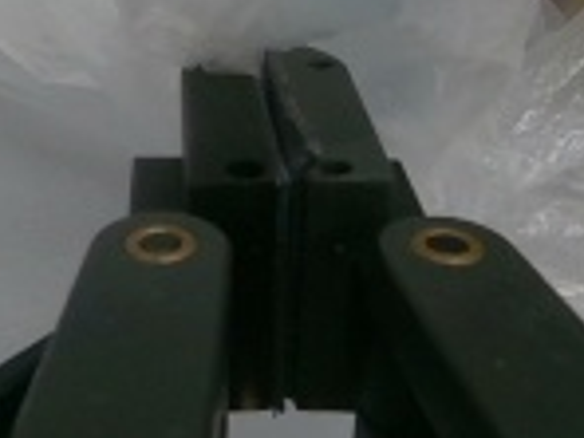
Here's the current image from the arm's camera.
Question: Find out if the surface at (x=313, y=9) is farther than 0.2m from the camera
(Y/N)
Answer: N

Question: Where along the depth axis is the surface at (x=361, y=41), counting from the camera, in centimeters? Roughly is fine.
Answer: 13cm.

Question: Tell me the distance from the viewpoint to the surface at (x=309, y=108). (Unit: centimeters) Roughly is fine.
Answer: Roughly 10cm from the viewpoint.

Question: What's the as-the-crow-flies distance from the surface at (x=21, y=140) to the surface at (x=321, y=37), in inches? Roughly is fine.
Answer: My estimate is 3in.

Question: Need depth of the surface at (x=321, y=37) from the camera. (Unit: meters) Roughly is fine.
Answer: Its depth is about 0.12m.

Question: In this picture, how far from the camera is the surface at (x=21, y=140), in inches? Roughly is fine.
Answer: I'd estimate 7in.

